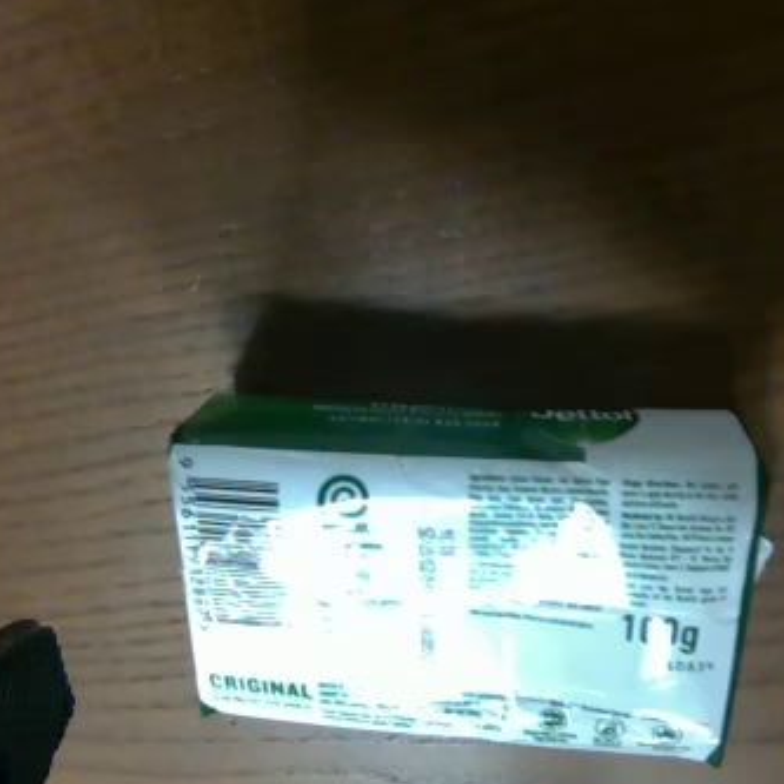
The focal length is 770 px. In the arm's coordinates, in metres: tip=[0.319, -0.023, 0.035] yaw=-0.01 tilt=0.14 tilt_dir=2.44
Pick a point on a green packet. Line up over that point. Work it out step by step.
Green packet: pixel (469, 570)
Spot straight below the gripper: (434, 595)
Gap right in the picture ≈ 0.005 m
Gap up in the picture ≈ 0.005 m
Picture right, in the arm's axes = (cos(yaw), sin(yaw)) = (cos(-0.01), sin(-0.01)) = (1.000, -0.010)
Picture up, in the arm's axes = (-sin(yaw), cos(yaw)) = (0.010, 1.000)
Move = gap right × picture right + gap up × picture up = 0.005 × (1.000, -0.010) + 0.005 × (0.010, 1.000) = (0.005, 0.005) m
Target = tip + move = (0.319, -0.023) + (0.005, 0.005) = (0.324, -0.018) m
Length of the move = √(0.005² + 0.005²) = 0.007 m
Already lined up (within 0.02 m)? 0.007 < 0.02, so yes
